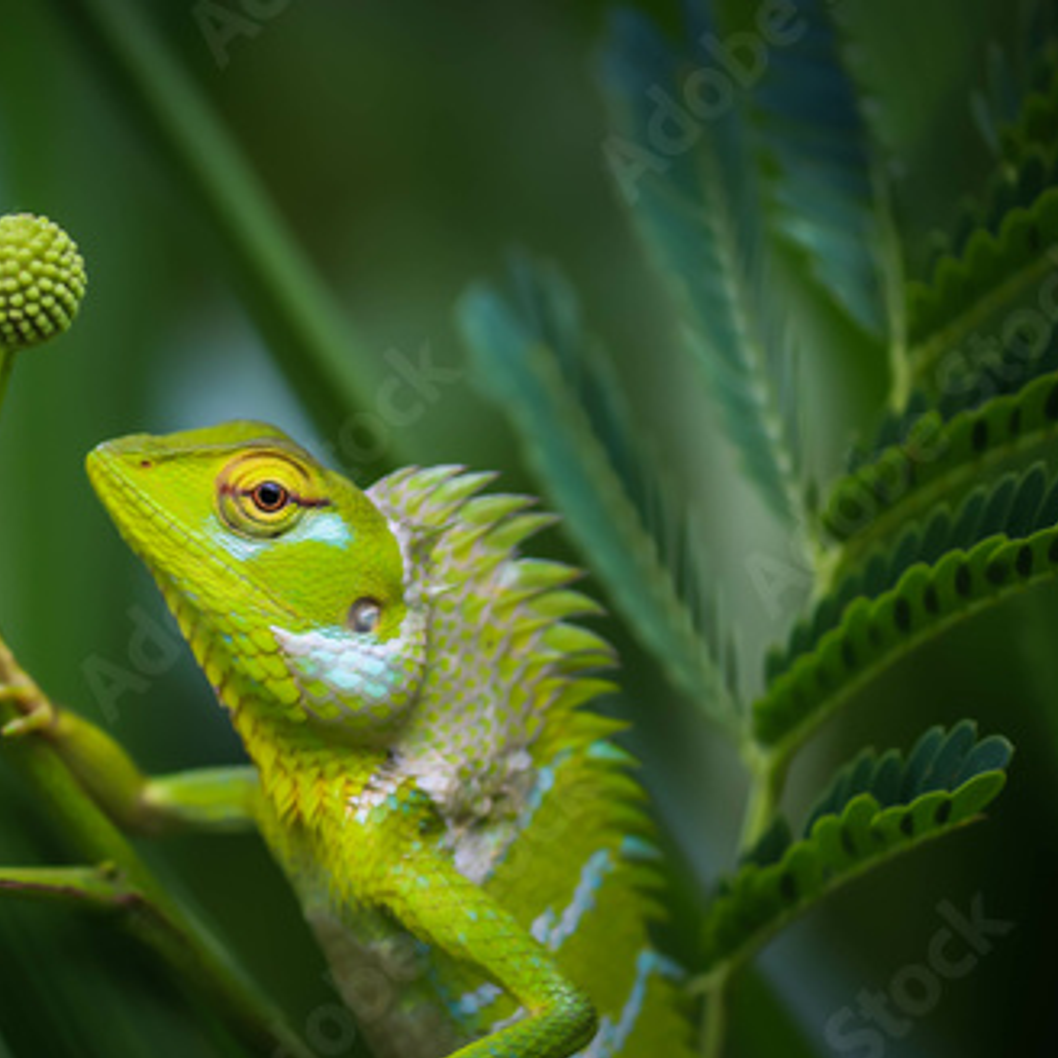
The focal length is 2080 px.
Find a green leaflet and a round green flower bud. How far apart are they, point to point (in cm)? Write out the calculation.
Green leaflet: at (598, 472), depth ~ 22.5 cm
Round green flower bud: at (20, 282), depth ~ 15.8 cm
Offset in the image plane ~ 5.4 cm
Depth offset = 22.5 - 15.8 = 6.7 cm
Distance = sqrt(offset in the image plane**2 + depth offset**2) = sqrt(5.4**2 + 6.7**2) = 8.6 cm
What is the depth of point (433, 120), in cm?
29.6
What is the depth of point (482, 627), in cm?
20.5
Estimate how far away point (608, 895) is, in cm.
20.8
